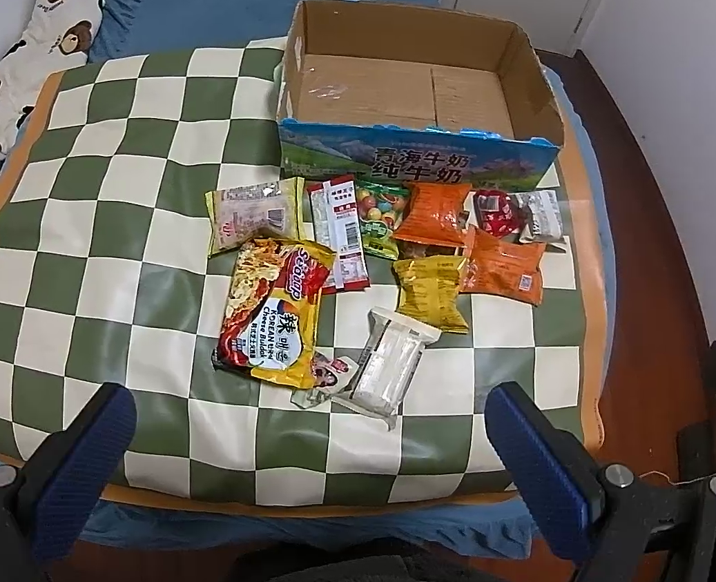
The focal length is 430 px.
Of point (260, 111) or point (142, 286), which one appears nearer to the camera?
point (142, 286)

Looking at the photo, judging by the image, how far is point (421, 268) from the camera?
41.1 centimetres

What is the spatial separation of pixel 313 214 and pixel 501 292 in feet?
0.683

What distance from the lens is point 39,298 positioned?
1.182 ft

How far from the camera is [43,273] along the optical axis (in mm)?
367

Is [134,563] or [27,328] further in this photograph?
[134,563]

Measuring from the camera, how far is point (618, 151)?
1.687 metres

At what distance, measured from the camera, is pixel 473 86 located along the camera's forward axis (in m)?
0.528

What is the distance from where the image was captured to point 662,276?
1.460 m

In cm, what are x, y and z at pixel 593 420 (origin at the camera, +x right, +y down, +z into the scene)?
(25.8, 14.2, 39.4)

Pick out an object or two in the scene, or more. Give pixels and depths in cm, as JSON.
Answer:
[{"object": "yellow bag", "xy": [428, 293], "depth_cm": 40.6}, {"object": "empty cardboard box", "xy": [418, 97], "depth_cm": 50.9}, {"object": "bear-print pillow", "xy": [31, 69], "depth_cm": 76.7}, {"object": "green-and-cream checkered mat", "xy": [114, 235], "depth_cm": 38.8}, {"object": "white packet", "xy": [390, 362], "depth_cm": 37.5}, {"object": "red-white stick pack", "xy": [342, 231], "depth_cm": 41.8}]

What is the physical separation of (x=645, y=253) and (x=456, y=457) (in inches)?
64.16

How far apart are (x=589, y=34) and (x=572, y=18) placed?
157mm

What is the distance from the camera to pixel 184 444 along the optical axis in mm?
342

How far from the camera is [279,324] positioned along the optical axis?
37.3cm

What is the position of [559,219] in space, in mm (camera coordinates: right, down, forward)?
(238, -79, 452)

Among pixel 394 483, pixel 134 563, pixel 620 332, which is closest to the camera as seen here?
pixel 394 483

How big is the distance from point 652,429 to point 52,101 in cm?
188.5
